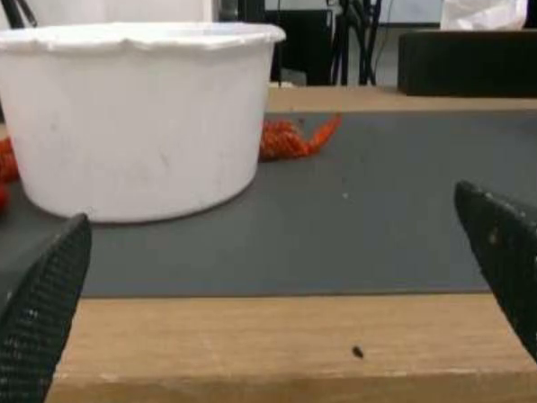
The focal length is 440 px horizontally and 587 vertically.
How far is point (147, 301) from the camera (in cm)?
21.5
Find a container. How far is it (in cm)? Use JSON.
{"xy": [133, 119], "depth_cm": 25.9}
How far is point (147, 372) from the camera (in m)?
0.173
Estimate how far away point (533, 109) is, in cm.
60.4
